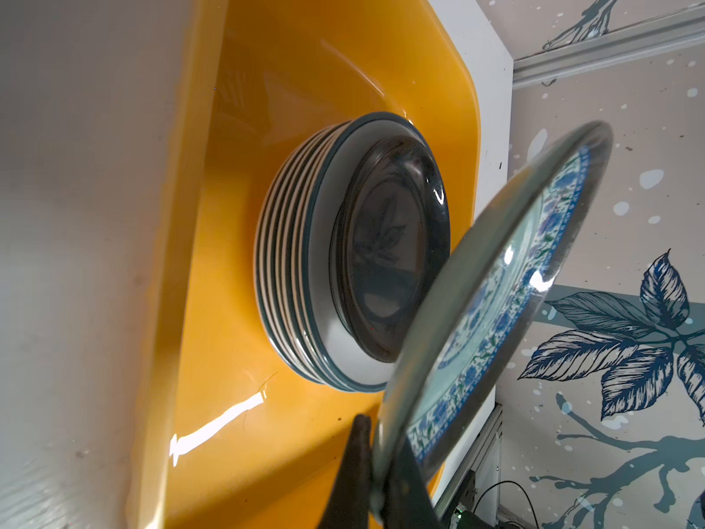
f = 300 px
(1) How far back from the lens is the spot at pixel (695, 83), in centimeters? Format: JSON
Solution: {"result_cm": 44.1}
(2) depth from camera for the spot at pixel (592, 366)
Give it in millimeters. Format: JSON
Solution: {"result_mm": 579}
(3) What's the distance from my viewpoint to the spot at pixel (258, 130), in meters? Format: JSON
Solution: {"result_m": 0.188}
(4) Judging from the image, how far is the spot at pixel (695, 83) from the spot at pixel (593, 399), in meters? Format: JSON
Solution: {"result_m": 0.565}
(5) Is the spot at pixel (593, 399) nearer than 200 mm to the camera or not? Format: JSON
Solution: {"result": false}
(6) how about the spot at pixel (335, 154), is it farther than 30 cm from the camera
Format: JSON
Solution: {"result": false}
